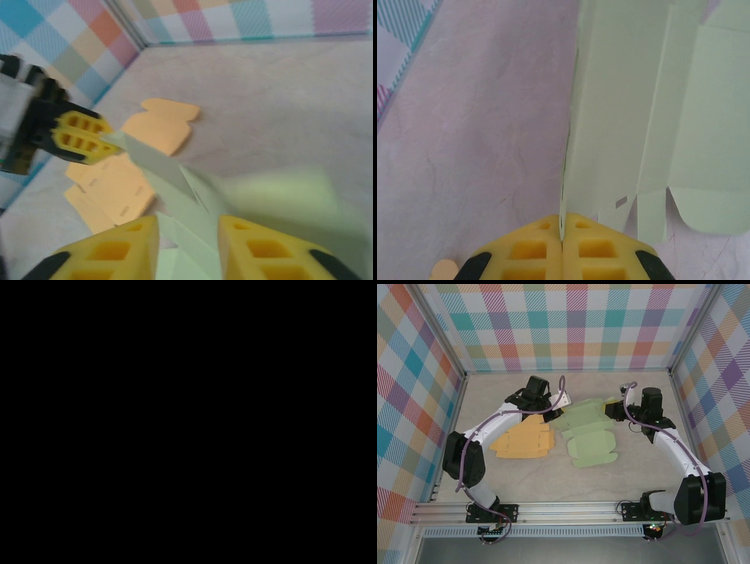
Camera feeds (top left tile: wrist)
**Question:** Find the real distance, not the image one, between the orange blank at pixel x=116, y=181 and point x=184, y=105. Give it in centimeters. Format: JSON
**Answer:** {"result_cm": 21.8}

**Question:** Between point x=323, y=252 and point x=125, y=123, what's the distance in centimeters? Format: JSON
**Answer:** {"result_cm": 56.0}

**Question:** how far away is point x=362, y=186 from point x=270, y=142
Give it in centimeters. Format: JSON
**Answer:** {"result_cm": 12.8}

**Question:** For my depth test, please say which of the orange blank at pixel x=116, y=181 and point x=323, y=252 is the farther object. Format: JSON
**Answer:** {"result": "orange blank at pixel x=116, y=181"}

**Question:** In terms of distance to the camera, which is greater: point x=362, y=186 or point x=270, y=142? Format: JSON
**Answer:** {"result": "point x=270, y=142"}

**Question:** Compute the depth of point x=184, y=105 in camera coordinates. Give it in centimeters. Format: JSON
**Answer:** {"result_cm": 51.2}

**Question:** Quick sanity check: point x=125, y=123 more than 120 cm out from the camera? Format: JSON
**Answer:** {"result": false}

